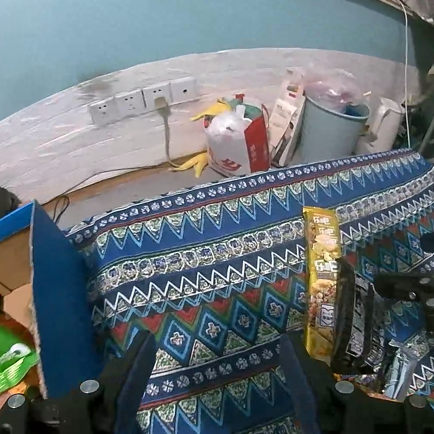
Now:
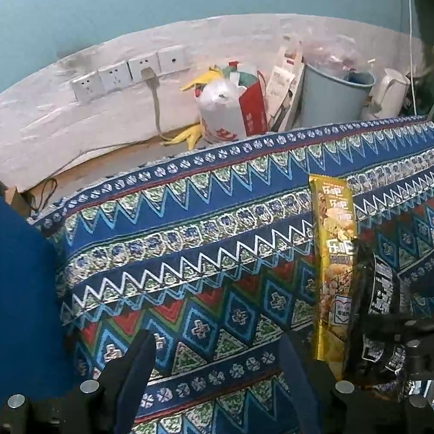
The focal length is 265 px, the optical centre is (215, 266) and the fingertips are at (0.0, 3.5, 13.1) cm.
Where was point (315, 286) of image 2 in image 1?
[305, 298]
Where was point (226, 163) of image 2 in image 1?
[234, 195]
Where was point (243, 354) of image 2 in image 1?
[247, 351]
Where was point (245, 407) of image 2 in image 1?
[248, 393]
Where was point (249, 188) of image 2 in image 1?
[253, 217]
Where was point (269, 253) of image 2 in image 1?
[269, 271]
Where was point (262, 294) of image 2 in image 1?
[262, 304]
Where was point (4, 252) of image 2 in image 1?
[51, 259]
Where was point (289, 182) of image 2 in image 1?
[287, 213]
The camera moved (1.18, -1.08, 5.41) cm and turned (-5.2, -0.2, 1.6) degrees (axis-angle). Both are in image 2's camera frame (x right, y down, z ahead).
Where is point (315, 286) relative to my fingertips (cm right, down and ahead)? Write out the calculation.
Same point in image 1: (305, 298)
Lens distortion: too large to triangulate
Depth ≈ 21.1 cm
Right of the camera ≈ 8.4 cm
Down from the camera ≈ 1.7 cm
Offset = (right, down, depth) − fingertips = (8.4, 1.7, 21.1) − (0.0, 3.5, 13.1) = (8.4, -1.8, 8.0) cm
Is that point where the fingertips would close? no
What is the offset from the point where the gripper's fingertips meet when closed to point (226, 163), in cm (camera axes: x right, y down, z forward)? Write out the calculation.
Same point in image 1: (234, 195)
Lens distortion: small
Without the rotation = (234, 195) rotated by (5.2, 0.2, -1.6) degrees = (233, 168)
Disparity in x = 233 − 226 = 7 px, too small to triangulate
Depth ≈ 26.9 cm
Right of the camera ≈ 1.1 cm
Down from the camera ≈ -11.0 cm
Offset = (right, down, depth) − fingertips = (1.1, -11.0, 26.9) − (0.0, 3.5, 13.1) = (1.1, -14.5, 13.8) cm
Is that point where the fingertips would close? no
